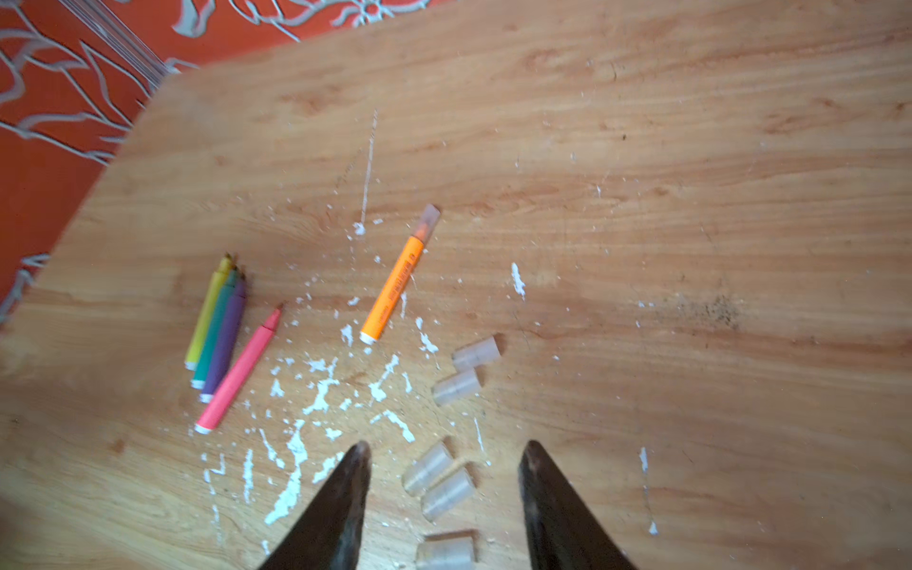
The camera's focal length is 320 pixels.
Prompt: If the picture were mirrored vertically, on which side of the purple pen at (223,351) would the translucent pen cap at (432,214) show up, left or right?
Response: Right.

Prompt: Is it untrue that the purple pen at (223,351) is not left of the orange pen at (387,298)?
Response: Yes.

Prompt: Along the image's horizontal, which way should someone push the yellow pen at (220,276) to move it toward the translucent pen cap at (432,214), right or left?
Response: Right.

Prompt: If the camera had to face away from the yellow pen at (220,276), which way would it rotate, right or left?
Response: Right.

